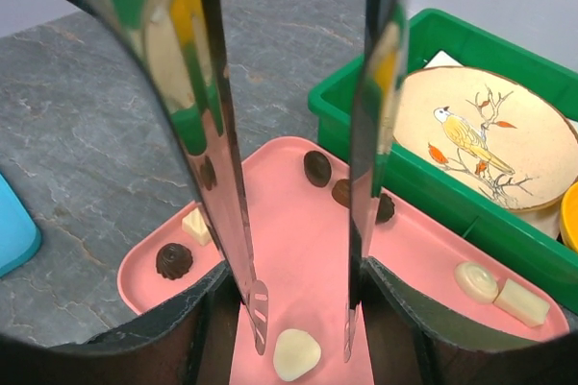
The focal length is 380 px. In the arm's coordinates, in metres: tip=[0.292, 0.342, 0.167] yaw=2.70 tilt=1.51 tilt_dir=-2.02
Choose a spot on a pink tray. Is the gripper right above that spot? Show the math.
Pink tray: at (300, 227)
Going straight down, the gripper lands at: (285, 359)
Gap right in the picture ~ 0.011 m
Gap up in the picture ~ 0.117 m
Picture right, in the arm's axes = (cos(yaw), sin(yaw)) = (cos(2.70), sin(2.70)) = (-0.904, 0.427)
Picture up, in the arm's axes = (-sin(yaw), cos(yaw)) = (-0.427, -0.904)
Move = gap right * picture right + gap up * picture up = 0.011 * (-0.904, 0.427) + 0.117 * (-0.427, -0.904) = (-0.060, -0.101) m
Target = tip + move = (0.292, 0.342) + (-0.060, -0.101) = (0.232, 0.241) m
Distance to move = sqrt((-0.060)**2 + (-0.101)**2) = 0.117 m
Lined up (within 0.02 m)? 0.117 >= 0.02, so no
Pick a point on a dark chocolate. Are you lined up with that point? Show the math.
Dark chocolate: at (174, 258)
Going straight down, the gripper lands at: (285, 359)
Gap right in the picture ~ -0.087 m
Gap up in the picture ~ 0.073 m
Picture right, in the arm's axes = (cos(yaw), sin(yaw)) = (cos(2.70), sin(2.70)) = (-0.904, 0.427)
Picture up, in the arm's axes = (-sin(yaw), cos(yaw)) = (-0.427, -0.904)
Move = gap right * picture right + gap up * picture up = -0.087 * (-0.904, 0.427) + 0.073 * (-0.427, -0.904) = (0.047, -0.103) m
Target = tip + move = (0.292, 0.342) + (0.047, -0.103) = (0.339, 0.239) m
Distance to move = sqrt(0.047**2 + (-0.103)**2) = 0.113 m
Lined up (within 0.02 m)? 0.113 >= 0.02, so no
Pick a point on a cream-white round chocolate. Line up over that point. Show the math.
Cream-white round chocolate: at (477, 282)
Going straight down, the gripper lands at: (285, 359)
Gap right in the picture ~ 0.153 m
Gap up in the picture ~ 0.061 m
Picture right, in the arm's axes = (cos(yaw), sin(yaw)) = (cos(2.70), sin(2.70)) = (-0.904, 0.427)
Picture up, in the arm's axes = (-sin(yaw), cos(yaw)) = (-0.427, -0.904)
Move = gap right * picture right + gap up * picture up = 0.153 * (-0.904, 0.427) + 0.061 * (-0.427, -0.904) = (-0.164, 0.010) m
Target = tip + move = (0.292, 0.342) + (-0.164, 0.010) = (0.128, 0.352) m
Distance to move = sqrt((-0.164)**2 + 0.010**2) = 0.164 m
Already lined up (within 0.02 m)? 0.164 >= 0.02, so no
